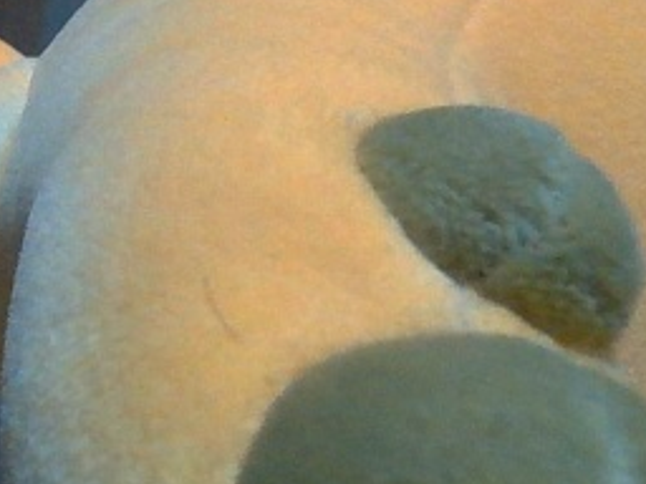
the plush animal @ 387,316 distance from viewpoint	66 millimetres.
the plush animal @ 387,316 to point 601,228 dist	17 millimetres.
measured distance point 220,316 to point 288,439	10 millimetres.
